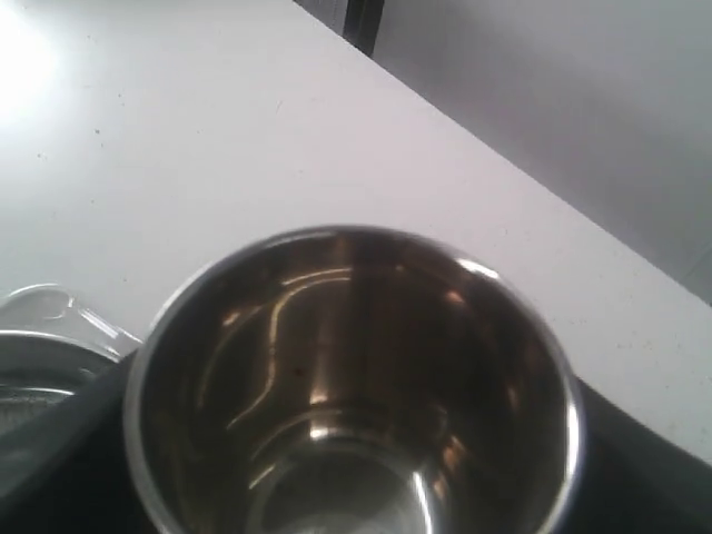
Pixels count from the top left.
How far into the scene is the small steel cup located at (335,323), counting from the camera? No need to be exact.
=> In this image, the depth of the small steel cup located at (335,323) is roughly 123 mm.
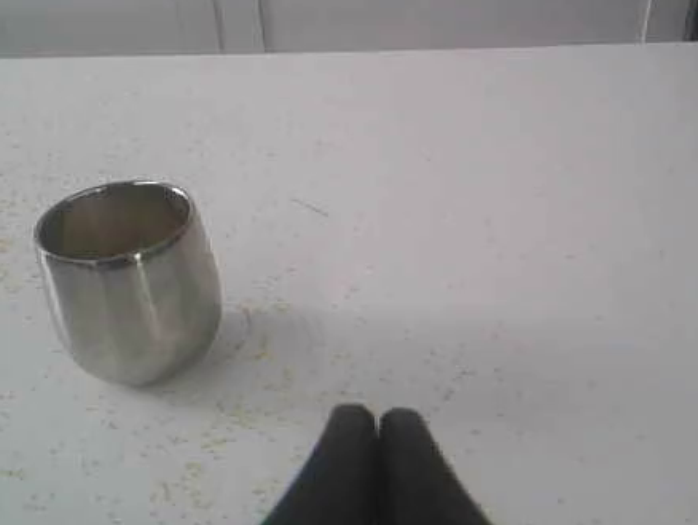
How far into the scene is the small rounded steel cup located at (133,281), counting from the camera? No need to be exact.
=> In this image, the depth of the small rounded steel cup located at (133,281) is roughly 328 mm.
